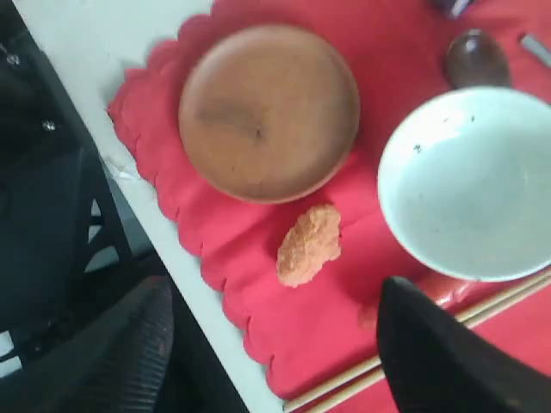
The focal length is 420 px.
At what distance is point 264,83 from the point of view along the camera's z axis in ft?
1.178

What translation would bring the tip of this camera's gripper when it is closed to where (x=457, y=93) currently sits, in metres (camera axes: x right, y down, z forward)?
(0.123, -0.096, 0.165)

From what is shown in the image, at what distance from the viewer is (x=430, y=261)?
283mm

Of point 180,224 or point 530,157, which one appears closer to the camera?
point 530,157

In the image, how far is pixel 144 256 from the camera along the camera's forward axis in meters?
0.505

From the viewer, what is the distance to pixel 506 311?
1.055ft

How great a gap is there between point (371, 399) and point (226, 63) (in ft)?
0.984

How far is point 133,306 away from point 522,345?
0.324 m

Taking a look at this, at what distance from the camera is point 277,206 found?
357mm

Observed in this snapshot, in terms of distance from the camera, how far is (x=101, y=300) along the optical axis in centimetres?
50.9

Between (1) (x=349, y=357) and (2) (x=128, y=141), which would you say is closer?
(1) (x=349, y=357)

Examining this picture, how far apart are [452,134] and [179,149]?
8.80 inches

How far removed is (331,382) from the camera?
1.127 feet

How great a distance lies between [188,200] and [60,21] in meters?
0.221

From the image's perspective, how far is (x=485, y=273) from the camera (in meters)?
0.279

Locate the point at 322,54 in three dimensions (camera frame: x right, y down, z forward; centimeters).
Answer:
(3.9, -10.9, 34.5)

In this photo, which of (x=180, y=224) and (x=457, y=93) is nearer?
(x=457, y=93)

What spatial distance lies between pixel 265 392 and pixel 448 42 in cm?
32.0

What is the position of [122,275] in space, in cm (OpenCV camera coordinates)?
(-18.0, 10.3, 50.8)

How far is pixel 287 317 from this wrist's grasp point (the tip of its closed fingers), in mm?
244

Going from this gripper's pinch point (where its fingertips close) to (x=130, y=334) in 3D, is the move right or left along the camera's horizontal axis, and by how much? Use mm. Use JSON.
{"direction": "left", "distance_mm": 29}

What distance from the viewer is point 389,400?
0.338 metres

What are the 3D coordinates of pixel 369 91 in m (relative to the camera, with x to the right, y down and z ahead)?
(0.078, -0.079, 0.344)

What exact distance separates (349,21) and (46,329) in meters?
0.469

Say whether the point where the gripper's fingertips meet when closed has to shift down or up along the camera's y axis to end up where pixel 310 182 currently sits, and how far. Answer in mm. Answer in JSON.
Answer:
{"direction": "up", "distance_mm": 37}

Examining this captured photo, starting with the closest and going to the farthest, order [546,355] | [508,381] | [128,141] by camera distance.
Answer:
1. [508,381]
2. [546,355]
3. [128,141]

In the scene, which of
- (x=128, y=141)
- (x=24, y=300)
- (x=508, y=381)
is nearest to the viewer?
(x=508, y=381)
